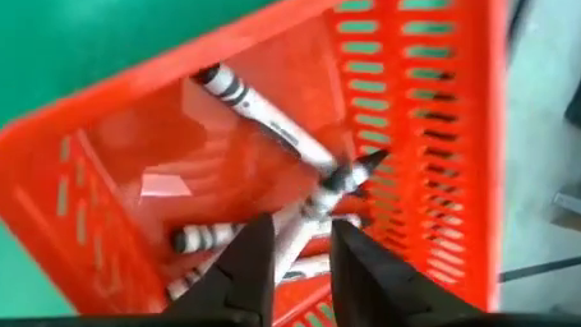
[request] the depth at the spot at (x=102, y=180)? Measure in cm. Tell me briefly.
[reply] I'd say 10.9 centimetres.
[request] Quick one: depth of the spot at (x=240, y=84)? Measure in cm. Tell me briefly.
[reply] Maybe 11.5 centimetres.
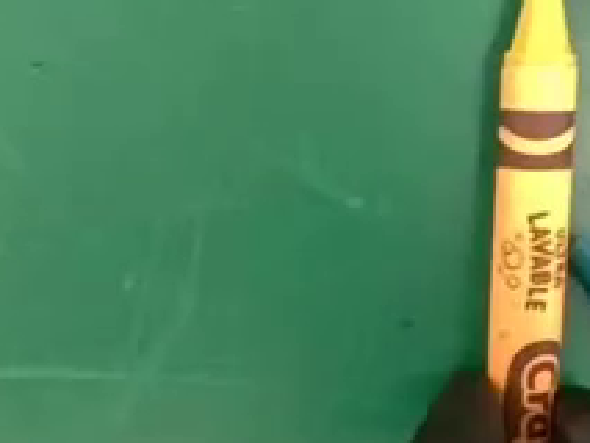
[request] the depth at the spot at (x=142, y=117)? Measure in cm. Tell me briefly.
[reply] I'd say 8.9 centimetres.
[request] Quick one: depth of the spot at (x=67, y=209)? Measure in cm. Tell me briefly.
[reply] Maybe 9.1 centimetres.
